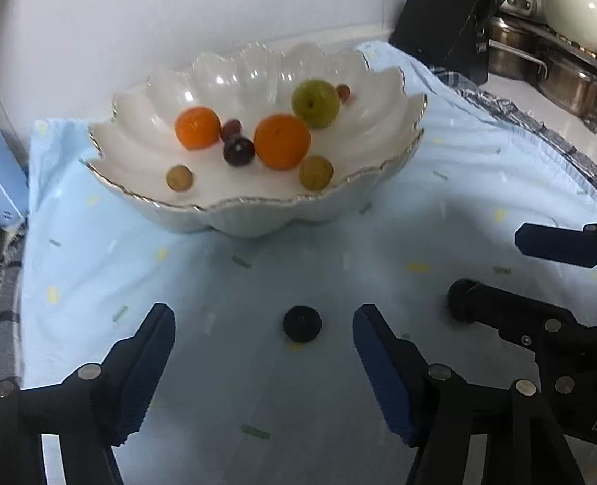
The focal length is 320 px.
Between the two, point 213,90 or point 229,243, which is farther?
point 213,90

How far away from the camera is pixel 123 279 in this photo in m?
0.20

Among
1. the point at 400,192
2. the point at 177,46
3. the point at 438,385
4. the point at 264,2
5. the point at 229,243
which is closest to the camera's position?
the point at 438,385

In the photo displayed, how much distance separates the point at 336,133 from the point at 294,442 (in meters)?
0.26

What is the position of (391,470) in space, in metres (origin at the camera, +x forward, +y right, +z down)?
(0.129, 0.051, 0.116)

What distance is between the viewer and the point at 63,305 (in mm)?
184

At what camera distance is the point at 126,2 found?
0.23 m

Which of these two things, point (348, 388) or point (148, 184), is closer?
point (348, 388)

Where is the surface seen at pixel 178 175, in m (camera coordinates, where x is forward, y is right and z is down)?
(0.241, -0.096, -0.054)

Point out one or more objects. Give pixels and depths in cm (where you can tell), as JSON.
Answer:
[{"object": "white lidded pot", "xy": [575, 11]}, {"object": "green fruit", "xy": [315, 103], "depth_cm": 28.2}, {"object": "white scalloped bowl", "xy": [387, 132], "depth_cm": 25.8}, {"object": "black knife block", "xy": [450, 11], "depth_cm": 34.0}, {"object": "light blue cloth", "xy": [215, 393], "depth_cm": 15.7}]

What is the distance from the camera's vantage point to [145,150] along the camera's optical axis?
0.27 metres

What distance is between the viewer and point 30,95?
22.2 cm

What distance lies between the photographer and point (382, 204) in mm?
246

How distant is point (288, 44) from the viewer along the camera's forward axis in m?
0.39

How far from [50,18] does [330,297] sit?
364mm

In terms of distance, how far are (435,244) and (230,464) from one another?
192 mm

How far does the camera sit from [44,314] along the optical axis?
177 mm

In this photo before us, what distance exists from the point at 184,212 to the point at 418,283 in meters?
0.15
